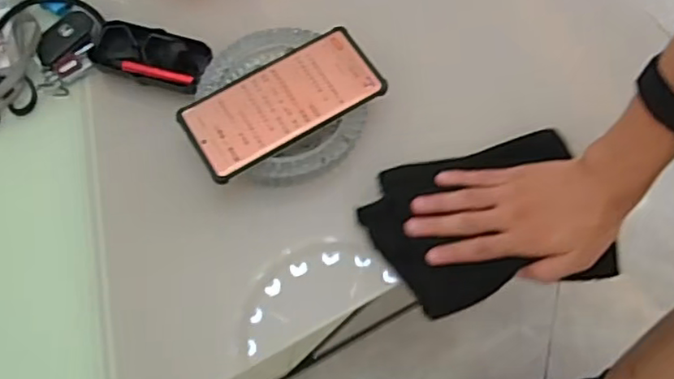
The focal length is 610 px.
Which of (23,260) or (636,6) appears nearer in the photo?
(23,260)

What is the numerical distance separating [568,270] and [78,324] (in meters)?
0.484

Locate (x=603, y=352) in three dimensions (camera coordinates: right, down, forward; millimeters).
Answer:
(388, 237, 918)

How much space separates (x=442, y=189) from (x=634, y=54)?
0.981 meters

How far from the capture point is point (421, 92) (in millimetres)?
1455

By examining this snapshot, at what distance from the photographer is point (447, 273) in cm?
49.4

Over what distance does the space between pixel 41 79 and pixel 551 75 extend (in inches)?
43.00

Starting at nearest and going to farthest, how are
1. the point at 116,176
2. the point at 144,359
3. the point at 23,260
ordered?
the point at 144,359 < the point at 116,176 < the point at 23,260

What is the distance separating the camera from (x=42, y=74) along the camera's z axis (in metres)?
0.560

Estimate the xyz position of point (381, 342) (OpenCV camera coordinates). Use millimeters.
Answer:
(67, 231, 942)

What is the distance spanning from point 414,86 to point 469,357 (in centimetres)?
73.7

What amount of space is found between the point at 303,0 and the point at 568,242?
112.7cm

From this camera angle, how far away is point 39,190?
2.214 feet

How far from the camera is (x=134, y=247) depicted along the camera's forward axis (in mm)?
531

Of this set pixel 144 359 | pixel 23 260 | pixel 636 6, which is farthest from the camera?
pixel 636 6

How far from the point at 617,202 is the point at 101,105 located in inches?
17.40

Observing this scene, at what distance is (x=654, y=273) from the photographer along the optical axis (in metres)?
0.989

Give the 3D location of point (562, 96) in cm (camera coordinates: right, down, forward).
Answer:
(48.9, -20.2, 134.9)

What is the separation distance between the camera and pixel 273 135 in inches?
19.85

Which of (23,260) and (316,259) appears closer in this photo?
(316,259)

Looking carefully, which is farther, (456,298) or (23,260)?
(23,260)

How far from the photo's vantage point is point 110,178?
53.9cm

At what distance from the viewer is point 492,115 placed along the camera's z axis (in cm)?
139.1
